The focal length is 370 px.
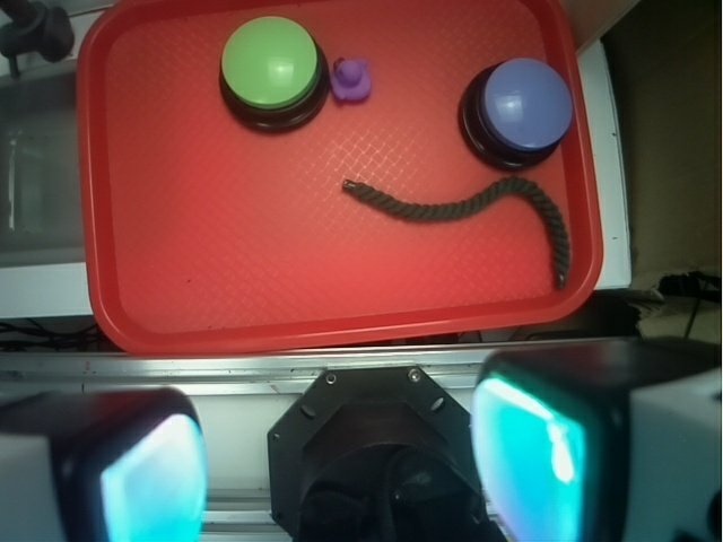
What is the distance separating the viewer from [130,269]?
304 mm

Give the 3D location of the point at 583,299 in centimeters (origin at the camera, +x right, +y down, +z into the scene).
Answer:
(19.6, 1.9, 29.6)

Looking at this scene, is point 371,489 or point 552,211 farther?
point 552,211

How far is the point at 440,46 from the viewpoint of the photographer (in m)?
0.313

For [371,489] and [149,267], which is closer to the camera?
[371,489]

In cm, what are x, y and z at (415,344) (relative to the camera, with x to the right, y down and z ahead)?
(5.8, 5.6, 30.4)

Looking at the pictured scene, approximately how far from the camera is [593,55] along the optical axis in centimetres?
32.0

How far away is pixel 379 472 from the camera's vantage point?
0.207 metres

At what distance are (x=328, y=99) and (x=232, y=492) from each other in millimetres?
336

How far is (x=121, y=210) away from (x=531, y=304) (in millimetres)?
350

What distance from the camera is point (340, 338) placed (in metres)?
0.295

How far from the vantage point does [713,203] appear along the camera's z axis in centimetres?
24.6

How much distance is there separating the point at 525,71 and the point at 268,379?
0.314 m

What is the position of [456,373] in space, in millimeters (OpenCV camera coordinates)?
(91, 78, 298)

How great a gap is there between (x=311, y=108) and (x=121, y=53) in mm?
181

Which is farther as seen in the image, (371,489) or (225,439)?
(225,439)

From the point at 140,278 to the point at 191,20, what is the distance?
22.9cm

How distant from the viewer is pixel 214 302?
0.999 feet

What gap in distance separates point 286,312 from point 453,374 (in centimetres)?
14.4

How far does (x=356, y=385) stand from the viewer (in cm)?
27.3

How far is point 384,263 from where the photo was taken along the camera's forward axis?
30.7 cm
